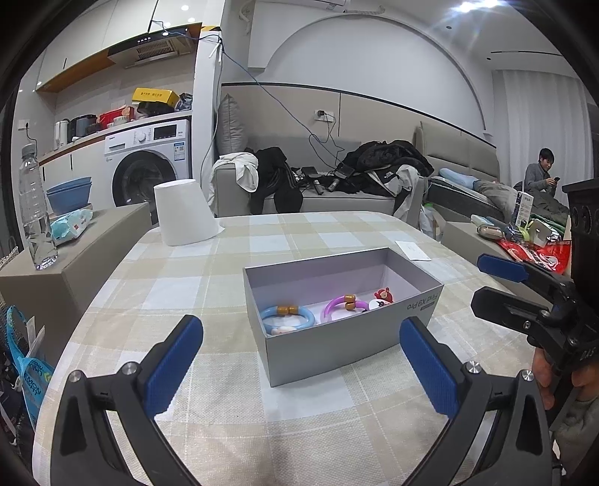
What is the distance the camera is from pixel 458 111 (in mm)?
1882

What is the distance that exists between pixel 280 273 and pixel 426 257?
0.313 m

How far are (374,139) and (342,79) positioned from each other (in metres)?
0.644

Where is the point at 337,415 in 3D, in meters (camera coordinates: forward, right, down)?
(0.144, 0.028, 0.123)

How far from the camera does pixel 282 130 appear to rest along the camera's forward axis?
164.9cm

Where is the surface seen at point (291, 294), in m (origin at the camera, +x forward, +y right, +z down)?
(0.252, -0.009, 0.043)

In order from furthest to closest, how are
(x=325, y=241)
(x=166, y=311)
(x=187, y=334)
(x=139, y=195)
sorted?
(x=139, y=195) > (x=325, y=241) > (x=166, y=311) > (x=187, y=334)

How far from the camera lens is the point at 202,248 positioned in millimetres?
399

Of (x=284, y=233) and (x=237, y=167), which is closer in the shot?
(x=284, y=233)

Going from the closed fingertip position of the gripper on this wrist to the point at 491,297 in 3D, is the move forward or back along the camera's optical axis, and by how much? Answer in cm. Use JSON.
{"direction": "back", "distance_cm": 3.7}

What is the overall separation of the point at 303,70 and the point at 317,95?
27.7 centimetres

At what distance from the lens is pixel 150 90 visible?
37.65 inches

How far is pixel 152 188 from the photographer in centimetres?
116.9

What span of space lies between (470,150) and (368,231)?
2.721 meters

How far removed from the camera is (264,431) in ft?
0.424

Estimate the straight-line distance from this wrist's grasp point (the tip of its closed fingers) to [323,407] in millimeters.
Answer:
89

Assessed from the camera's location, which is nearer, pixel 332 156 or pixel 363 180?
pixel 363 180

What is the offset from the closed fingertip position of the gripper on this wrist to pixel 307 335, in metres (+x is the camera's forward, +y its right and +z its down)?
(0.024, 0.006, 0.022)

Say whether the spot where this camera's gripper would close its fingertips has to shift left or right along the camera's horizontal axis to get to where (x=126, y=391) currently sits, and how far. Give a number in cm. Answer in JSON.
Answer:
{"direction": "left", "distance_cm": 5.5}

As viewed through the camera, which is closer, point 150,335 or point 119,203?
point 150,335

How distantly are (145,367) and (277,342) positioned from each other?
99mm

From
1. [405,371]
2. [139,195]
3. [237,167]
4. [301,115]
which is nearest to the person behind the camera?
[405,371]

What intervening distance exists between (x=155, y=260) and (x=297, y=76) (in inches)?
75.55

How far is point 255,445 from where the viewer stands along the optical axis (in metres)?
0.118

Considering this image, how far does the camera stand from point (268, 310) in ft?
0.797

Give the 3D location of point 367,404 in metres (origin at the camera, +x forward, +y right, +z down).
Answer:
(0.152, 0.054, 0.120)

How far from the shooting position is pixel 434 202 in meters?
1.889
